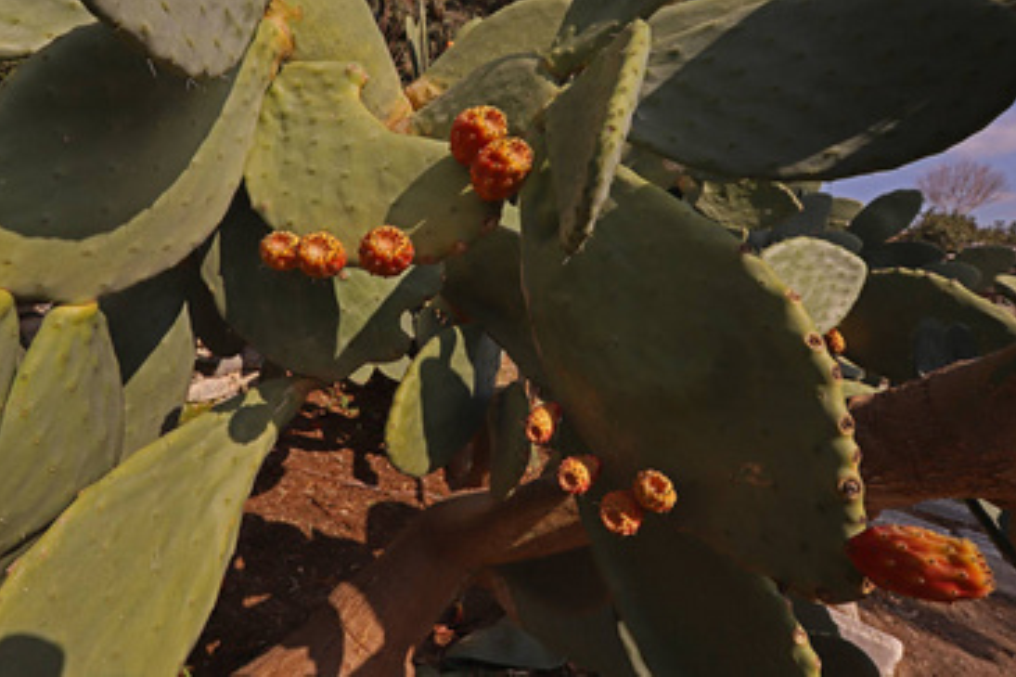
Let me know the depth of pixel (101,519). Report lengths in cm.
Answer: 54.7cm.
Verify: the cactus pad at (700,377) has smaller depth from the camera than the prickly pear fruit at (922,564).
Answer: Nope.
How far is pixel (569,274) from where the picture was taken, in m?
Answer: 0.547m.
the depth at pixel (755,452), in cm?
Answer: 47.0cm.
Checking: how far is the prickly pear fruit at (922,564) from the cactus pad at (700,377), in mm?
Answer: 151mm.
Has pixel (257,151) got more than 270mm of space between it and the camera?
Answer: Yep.
